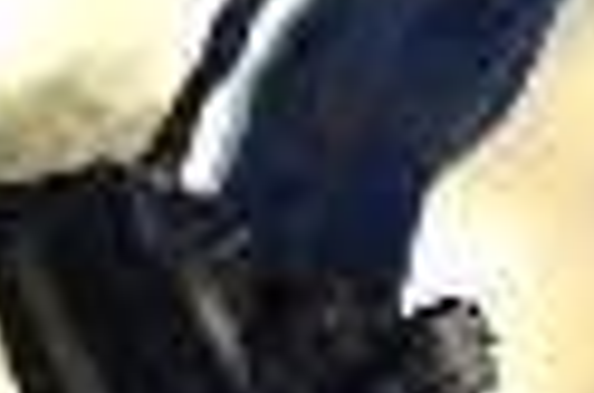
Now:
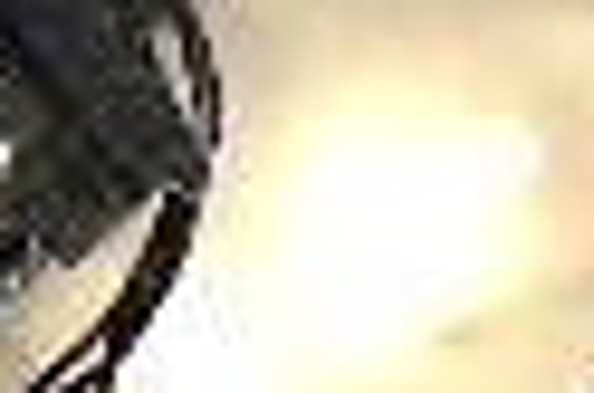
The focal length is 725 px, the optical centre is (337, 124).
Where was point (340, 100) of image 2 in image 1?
[489, 212]
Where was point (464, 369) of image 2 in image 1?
out of view
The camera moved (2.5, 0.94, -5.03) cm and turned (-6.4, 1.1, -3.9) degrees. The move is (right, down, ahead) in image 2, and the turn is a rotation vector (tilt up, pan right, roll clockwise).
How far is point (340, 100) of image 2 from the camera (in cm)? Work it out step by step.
Match in image 1: (489, 212)
Lens distortion: small
With the camera's turn undone = (489, 212) rotated by (6.4, -1.1, 3.9) degrees = (470, 140)
Shift in x = 470 - 340 = 130 px
Pixels from centre = 470 - 337 = 133 px
Depth = (focal length × move right - pixels from centre × move ahead) / shift = (725 × 2.5 - 133 × (-5.03)) / 130 = (1812.5 - (-668.99)) / 130 = 2481.49 / 130 = 19.1 cm
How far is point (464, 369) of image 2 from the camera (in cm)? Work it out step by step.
Match in image 1: out of view, so can't triangulate
Depth ≈ 22.8 cm
